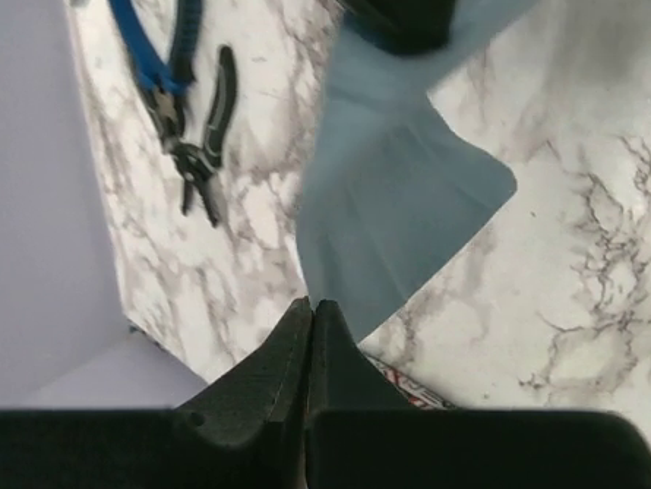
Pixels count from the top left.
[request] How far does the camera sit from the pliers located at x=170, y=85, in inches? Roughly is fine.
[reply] 18 inches
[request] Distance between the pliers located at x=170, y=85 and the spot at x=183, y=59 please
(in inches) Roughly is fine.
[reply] 1 inch
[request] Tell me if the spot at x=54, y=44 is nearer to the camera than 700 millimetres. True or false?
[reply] True
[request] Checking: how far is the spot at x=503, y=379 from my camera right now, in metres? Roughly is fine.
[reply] 0.37 metres
